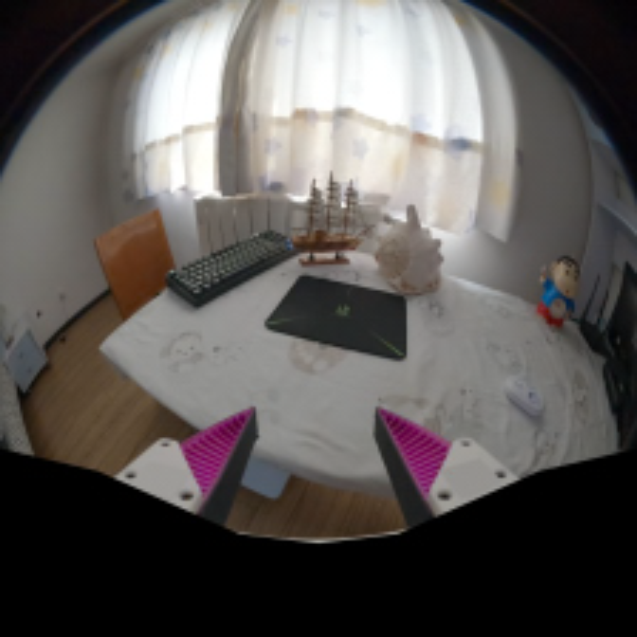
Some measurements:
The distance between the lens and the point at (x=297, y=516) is 748 mm.
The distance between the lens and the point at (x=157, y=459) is 76 mm.
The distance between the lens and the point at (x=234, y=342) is 392 mm.
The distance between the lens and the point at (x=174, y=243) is 1327 mm.
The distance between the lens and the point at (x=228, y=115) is 620 mm.
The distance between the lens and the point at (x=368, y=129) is 662 mm.
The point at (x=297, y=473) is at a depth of 252 mm.
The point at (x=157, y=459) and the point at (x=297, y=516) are 993 mm apart.
